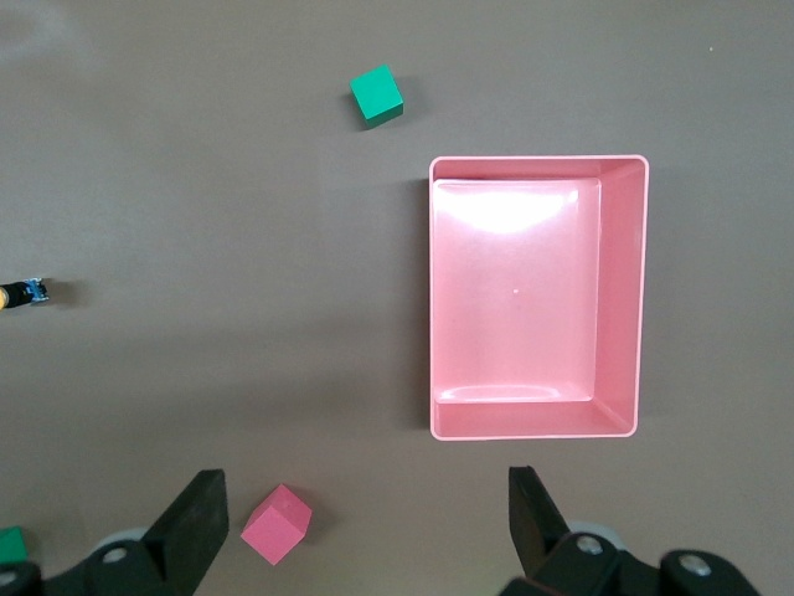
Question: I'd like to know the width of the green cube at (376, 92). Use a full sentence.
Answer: To fit around the green cube at (376, 92), the fingers should spread 4.9 cm.

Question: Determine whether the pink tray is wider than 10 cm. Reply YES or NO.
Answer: YES

